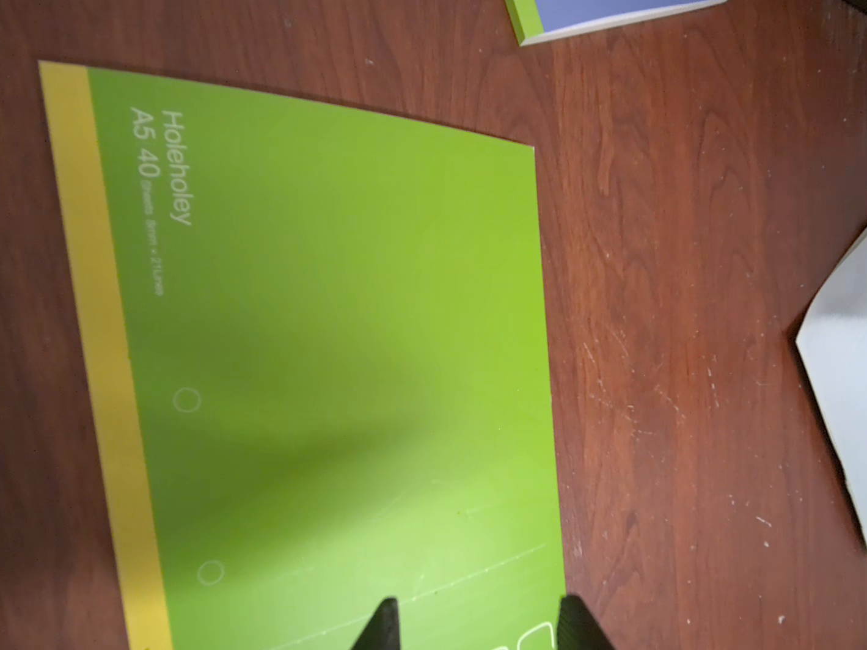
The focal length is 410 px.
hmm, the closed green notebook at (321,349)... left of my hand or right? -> Left
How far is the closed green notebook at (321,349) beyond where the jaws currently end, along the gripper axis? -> 6.3 centimetres
